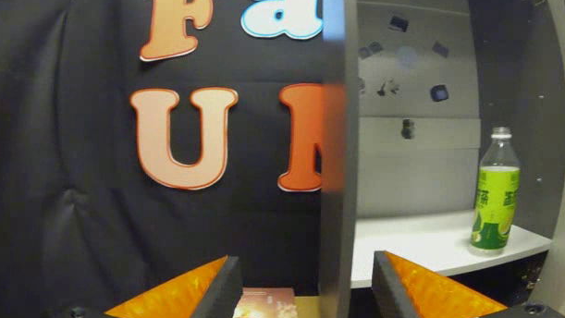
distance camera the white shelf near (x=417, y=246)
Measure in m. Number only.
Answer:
0.424
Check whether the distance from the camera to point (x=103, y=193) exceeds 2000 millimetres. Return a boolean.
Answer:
False
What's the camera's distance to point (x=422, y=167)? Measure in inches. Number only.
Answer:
23.4
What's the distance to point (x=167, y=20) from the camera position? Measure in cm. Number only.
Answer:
71.6
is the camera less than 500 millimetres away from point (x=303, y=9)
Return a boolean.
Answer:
False
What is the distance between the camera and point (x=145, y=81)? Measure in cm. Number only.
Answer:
73.4
